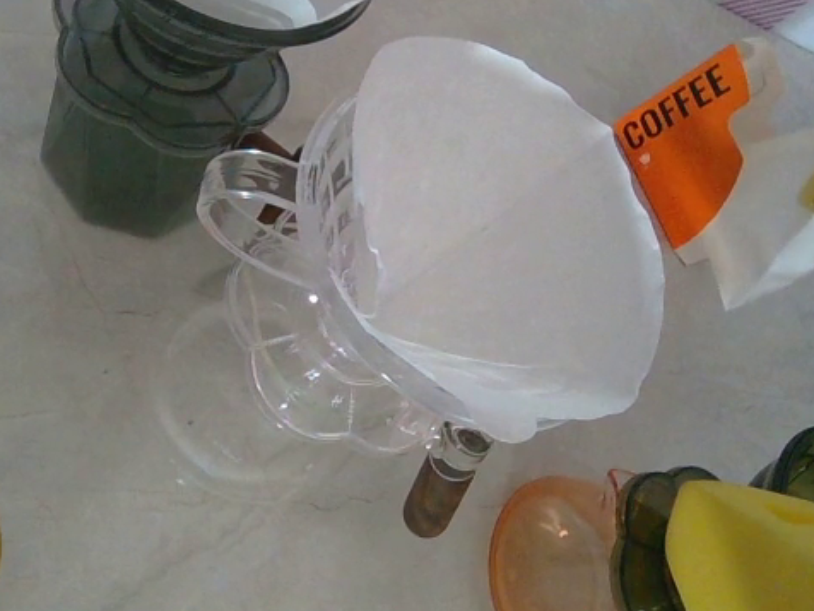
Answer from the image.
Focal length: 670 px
Question: If an outpainting tool extended the scene outward past the white paper cone, away from the dark dripper, which border would grow, right or left?
Answer: right

Question: Suppose the left side of the image were blacked out. Would the dark dripper be hidden?
Answer: yes

Question: If the gripper must avoid moving toward the white paper cone, should it shift left or right in the camera image?
Answer: left

